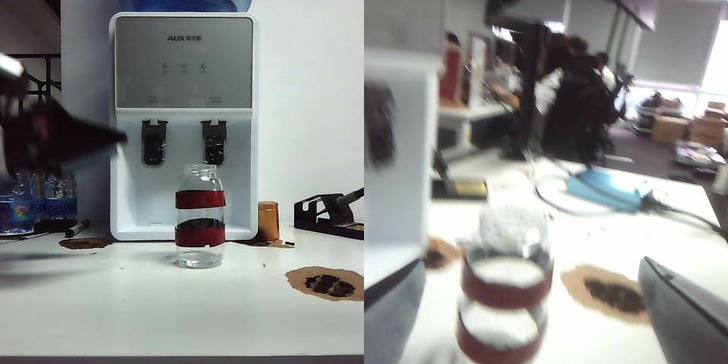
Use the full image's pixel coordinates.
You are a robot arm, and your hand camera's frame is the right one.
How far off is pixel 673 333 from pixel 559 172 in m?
0.664

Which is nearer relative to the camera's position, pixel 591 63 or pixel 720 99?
pixel 591 63

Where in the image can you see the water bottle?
(506, 291)

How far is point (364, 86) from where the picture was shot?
0.258 metres

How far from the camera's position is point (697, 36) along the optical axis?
4.235m

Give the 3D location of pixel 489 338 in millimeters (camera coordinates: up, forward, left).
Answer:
(-98, 215, 35)

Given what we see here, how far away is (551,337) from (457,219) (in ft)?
0.842

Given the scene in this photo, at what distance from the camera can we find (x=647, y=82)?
455.6cm

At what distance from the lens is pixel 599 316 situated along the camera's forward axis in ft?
1.119

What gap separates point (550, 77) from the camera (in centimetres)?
205.2

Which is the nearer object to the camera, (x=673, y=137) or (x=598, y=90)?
(x=598, y=90)

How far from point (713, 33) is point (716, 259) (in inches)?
176.82

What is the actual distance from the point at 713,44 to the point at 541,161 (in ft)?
13.890

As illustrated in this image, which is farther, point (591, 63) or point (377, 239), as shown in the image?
point (591, 63)

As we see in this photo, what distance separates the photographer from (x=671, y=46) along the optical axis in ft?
14.239

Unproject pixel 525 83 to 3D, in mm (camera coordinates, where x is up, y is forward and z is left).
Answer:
(219, 765, 47)

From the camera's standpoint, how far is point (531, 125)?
0.826m

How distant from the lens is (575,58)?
1.996 m
